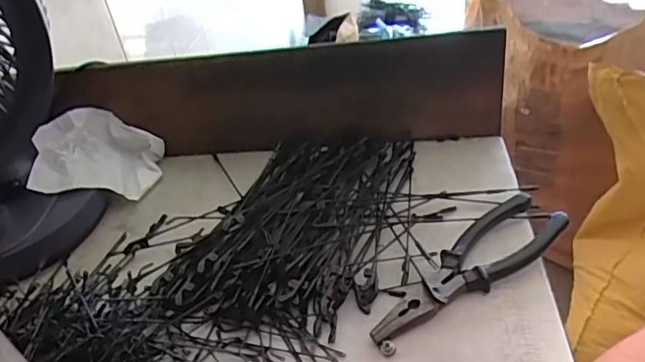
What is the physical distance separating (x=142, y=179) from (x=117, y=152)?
0.163 ft

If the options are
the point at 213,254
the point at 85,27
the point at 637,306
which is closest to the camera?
the point at 213,254

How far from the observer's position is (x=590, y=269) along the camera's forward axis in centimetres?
114.5

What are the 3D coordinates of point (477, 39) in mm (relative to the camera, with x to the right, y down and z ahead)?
(150, -137, 524)

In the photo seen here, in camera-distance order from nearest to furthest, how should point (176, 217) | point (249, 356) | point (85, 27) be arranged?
point (249, 356) → point (176, 217) → point (85, 27)

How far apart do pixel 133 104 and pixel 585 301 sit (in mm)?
989

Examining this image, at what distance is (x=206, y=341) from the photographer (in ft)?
1.286

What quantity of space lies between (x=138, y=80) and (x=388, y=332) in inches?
14.59

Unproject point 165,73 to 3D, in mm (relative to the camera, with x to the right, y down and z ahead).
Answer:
(-158, -108, 548)

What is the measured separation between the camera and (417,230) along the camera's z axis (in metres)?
0.457

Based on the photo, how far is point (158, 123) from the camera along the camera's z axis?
600 mm

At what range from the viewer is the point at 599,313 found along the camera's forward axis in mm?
1078

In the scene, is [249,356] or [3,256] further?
[3,256]

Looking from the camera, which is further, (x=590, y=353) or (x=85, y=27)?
(x=590, y=353)

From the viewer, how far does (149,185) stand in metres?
0.552

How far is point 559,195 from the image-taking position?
4.082ft

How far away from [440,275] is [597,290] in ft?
2.893

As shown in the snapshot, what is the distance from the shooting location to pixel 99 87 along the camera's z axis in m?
0.577

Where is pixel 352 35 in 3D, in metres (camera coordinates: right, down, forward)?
(0.061, -0.293, 1.092)

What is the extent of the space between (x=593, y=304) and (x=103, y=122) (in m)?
1.000

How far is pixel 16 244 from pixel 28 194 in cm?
5.8

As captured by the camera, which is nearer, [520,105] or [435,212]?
[435,212]

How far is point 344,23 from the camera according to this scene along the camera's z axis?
1104mm
